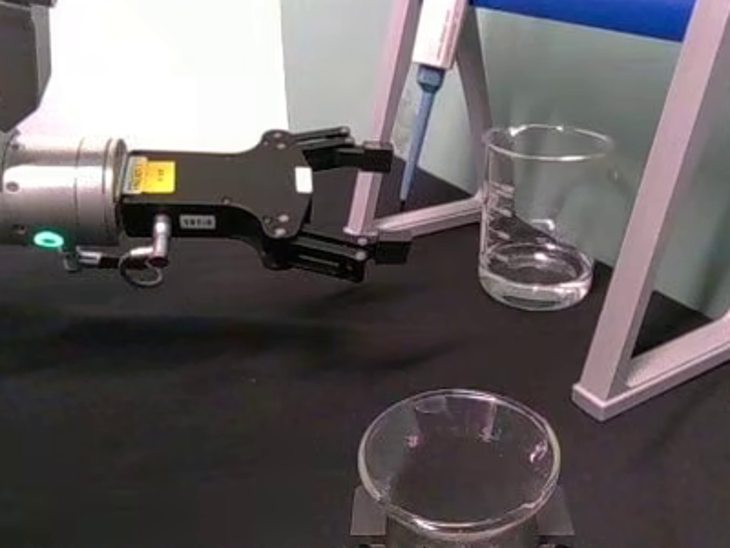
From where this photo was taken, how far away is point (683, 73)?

0.348 m

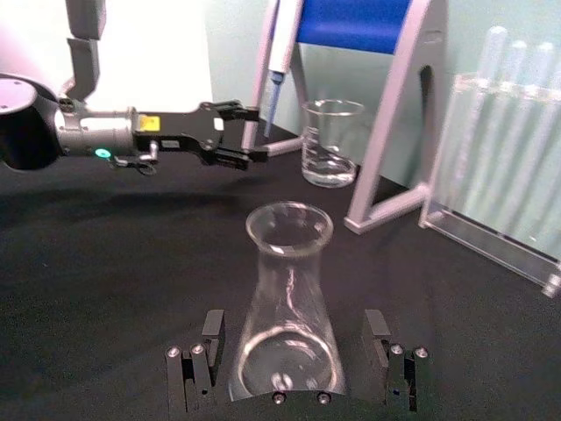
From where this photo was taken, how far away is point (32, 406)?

0.245 m

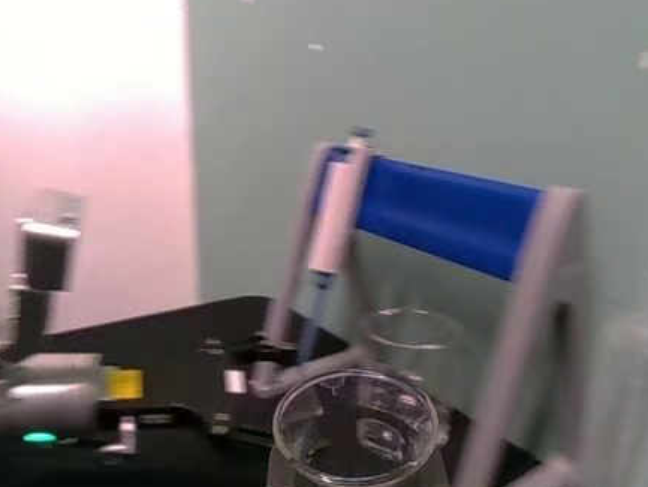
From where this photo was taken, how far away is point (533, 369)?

0.540 m

